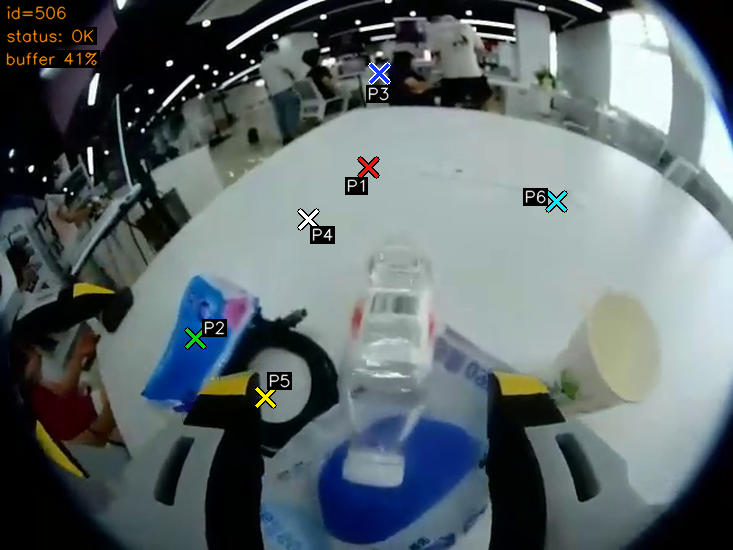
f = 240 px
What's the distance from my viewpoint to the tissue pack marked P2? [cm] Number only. 17
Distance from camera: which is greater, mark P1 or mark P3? mark P3
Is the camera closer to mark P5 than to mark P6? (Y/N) Y.
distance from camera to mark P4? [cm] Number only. 32
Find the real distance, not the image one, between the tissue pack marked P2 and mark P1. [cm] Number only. 37
